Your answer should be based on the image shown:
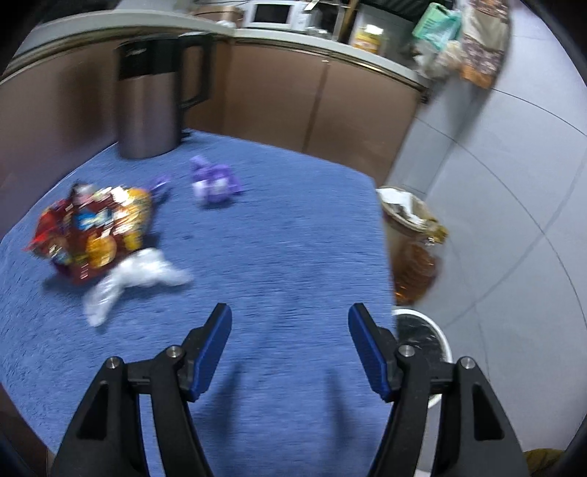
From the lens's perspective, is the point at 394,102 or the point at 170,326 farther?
the point at 394,102

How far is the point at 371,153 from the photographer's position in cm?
99.2

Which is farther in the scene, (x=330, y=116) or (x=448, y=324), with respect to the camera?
(x=330, y=116)

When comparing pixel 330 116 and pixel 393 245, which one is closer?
pixel 393 245

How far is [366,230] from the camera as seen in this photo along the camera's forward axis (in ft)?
1.005

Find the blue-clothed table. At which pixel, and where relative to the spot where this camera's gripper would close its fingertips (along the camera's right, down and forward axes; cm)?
(285, 257), offset (-0.5, -2.4, 11.4)

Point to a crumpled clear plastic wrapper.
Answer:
(136, 279)

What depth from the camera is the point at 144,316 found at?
16.2 centimetres

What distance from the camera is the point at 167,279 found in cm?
17.8

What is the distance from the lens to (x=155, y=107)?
290 mm

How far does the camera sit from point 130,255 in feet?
0.527

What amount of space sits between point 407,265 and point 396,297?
15.8 centimetres

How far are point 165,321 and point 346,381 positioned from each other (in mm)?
162

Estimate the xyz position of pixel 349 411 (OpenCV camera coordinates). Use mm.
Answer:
(47, 132, 141)

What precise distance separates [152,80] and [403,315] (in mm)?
709

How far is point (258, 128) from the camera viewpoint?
39.45 inches

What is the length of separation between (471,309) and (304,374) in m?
0.613

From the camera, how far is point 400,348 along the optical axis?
7.5 cm

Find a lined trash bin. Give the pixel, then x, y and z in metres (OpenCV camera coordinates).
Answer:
(410,242), at (0.436, -0.017, 0.738)

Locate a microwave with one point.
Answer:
(270, 14)

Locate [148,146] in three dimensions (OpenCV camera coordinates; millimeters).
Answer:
(-266, -187, 331)

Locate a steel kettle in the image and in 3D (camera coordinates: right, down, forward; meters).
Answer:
[150, 98], at (-0.245, -0.258, 0.272)

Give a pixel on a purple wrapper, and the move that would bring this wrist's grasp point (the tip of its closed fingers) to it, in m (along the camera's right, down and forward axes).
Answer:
(214, 181), offset (-0.094, -0.117, 0.131)
